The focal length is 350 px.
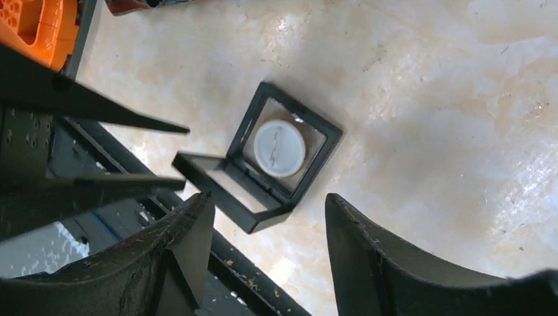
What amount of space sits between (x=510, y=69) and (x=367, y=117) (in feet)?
0.268

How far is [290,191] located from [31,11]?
32.6 centimetres

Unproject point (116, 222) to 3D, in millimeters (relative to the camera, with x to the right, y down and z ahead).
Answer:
(-175, 69, 371)

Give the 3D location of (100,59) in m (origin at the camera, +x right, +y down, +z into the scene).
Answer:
(-0.178, -0.098, 0.339)

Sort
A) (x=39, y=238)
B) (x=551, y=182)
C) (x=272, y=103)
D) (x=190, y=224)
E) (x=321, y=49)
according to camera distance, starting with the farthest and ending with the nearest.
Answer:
(x=39, y=238) > (x=272, y=103) > (x=321, y=49) > (x=551, y=182) > (x=190, y=224)

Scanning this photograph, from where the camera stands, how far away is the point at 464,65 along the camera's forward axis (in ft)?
0.636

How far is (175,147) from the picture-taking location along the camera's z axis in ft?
1.031

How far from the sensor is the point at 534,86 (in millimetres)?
181

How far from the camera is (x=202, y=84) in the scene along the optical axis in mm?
285

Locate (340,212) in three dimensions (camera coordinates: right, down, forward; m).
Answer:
(0.021, 0.018, 0.118)

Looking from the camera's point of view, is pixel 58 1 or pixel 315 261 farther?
pixel 58 1

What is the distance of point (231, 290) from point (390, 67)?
231mm

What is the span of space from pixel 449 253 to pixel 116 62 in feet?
1.064

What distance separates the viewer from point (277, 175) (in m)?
0.262

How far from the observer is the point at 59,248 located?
17.08 inches

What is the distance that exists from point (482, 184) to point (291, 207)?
0.124 meters

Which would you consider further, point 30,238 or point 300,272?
point 30,238

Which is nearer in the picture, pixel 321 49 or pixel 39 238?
pixel 321 49

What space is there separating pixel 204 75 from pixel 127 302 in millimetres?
240

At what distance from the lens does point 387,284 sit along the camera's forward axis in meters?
0.071

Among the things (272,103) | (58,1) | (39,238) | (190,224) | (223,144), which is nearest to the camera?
(190,224)

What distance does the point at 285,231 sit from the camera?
27.4cm

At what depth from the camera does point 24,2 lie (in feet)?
1.111
